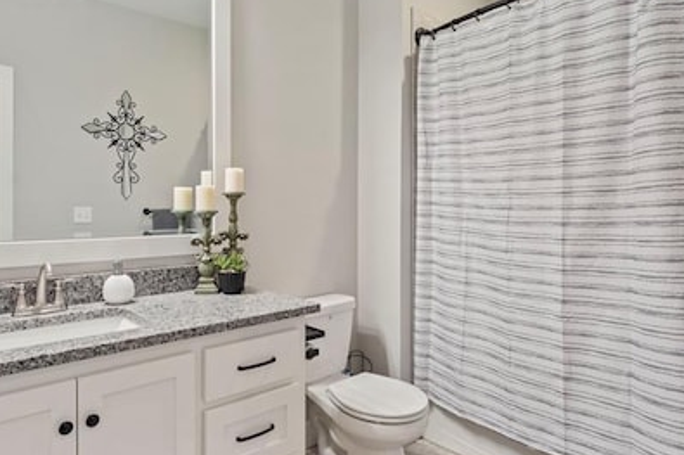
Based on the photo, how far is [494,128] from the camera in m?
2.01

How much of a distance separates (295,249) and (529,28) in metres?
1.38

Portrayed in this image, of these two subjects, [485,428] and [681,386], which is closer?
[681,386]

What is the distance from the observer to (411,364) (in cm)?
239

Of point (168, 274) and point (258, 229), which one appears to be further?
point (258, 229)

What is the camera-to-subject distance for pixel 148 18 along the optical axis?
1690mm

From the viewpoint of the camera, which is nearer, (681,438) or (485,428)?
(681,438)

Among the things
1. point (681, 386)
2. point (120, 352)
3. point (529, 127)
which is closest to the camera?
point (120, 352)

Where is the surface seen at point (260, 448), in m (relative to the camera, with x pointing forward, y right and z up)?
(1.43, -0.25, -0.67)

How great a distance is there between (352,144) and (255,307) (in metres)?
1.22

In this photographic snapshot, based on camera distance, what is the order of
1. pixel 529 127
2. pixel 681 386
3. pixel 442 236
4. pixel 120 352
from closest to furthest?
1. pixel 120 352
2. pixel 681 386
3. pixel 529 127
4. pixel 442 236

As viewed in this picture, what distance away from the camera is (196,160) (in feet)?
5.96

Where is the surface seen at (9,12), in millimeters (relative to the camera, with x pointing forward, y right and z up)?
(1392, -1047, 676)

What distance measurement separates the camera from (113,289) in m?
1.51

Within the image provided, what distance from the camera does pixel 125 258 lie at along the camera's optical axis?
163 centimetres

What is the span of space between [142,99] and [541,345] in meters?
1.80

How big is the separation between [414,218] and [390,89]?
67cm

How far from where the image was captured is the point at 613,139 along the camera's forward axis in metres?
1.66

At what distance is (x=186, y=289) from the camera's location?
177 centimetres

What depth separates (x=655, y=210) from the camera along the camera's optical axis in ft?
5.05

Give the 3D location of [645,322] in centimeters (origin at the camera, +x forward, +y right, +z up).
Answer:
(156, 99, -31)

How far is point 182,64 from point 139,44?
170 mm

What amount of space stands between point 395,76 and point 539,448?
69.1 inches
